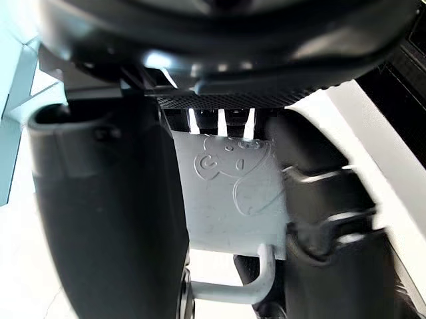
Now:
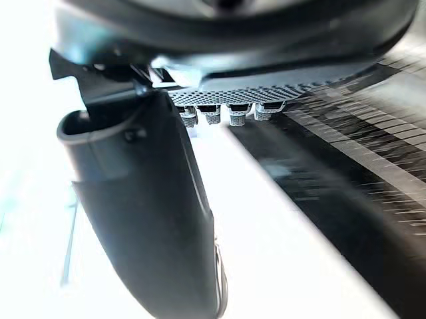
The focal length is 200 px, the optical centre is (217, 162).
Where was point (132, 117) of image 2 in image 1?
on the gripper
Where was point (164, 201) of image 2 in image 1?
on the gripper
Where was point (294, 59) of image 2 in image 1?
on the gripper
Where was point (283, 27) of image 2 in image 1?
on the gripper
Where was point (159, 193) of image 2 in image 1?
on the gripper
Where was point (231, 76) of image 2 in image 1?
on the gripper
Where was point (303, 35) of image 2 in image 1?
on the gripper
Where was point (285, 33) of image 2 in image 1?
on the gripper
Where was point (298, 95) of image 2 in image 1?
on the gripper
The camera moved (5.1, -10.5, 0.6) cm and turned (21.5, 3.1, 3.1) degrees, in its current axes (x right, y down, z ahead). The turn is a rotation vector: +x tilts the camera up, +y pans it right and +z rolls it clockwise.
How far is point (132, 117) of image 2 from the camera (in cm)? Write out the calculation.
Same point in image 1: it moves with the camera, so can't triangulate
Depth ≈ 5.1 cm
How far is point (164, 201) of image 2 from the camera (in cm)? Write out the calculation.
Same point in image 1: it moves with the camera, so can't triangulate
Depth ≈ 6.2 cm
